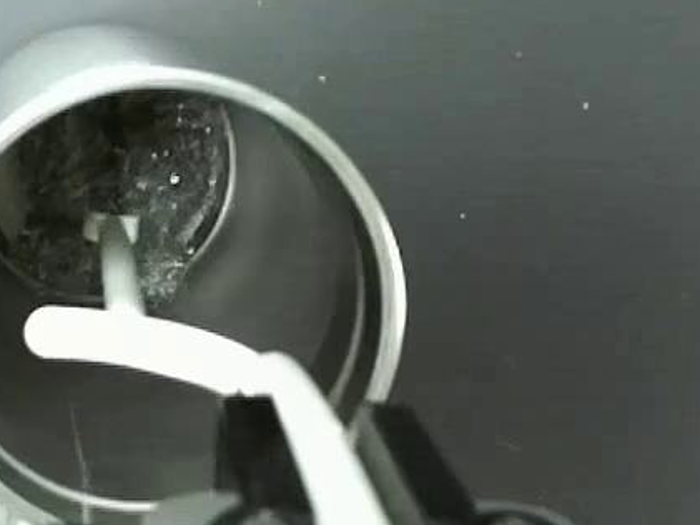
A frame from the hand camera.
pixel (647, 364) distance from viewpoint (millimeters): 489
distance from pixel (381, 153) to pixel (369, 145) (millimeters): 5
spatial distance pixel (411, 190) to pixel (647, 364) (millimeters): 115
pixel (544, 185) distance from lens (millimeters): 465
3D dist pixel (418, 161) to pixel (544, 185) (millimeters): 47
